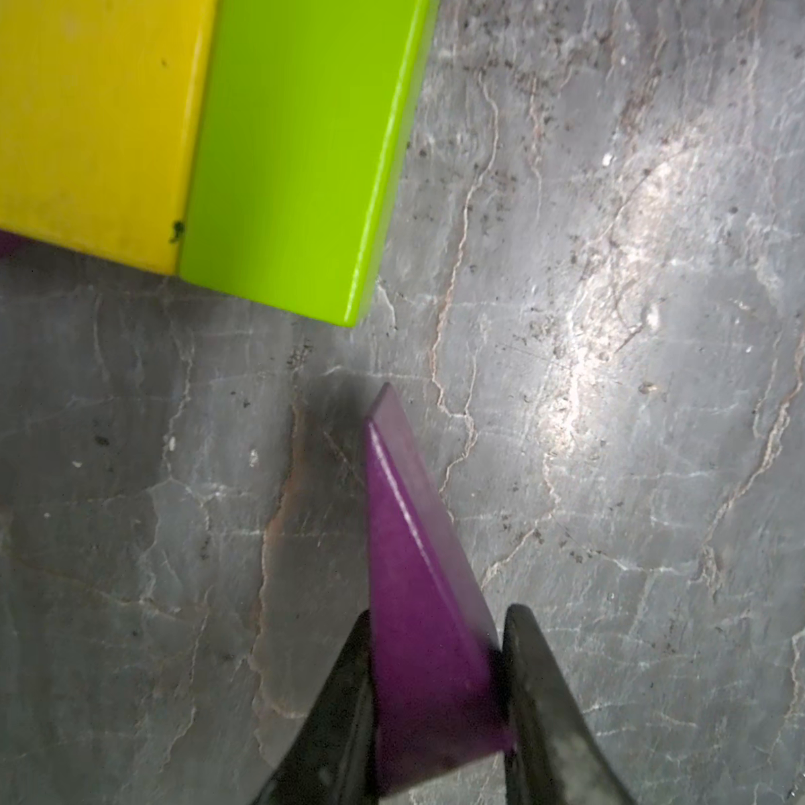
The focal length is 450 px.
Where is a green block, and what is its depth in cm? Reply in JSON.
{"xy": [314, 65], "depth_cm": 6.6}
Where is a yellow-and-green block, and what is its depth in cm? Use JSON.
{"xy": [193, 135], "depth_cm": 6.8}
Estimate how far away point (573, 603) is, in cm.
12.4
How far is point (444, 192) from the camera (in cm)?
9.9
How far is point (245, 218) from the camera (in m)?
0.070
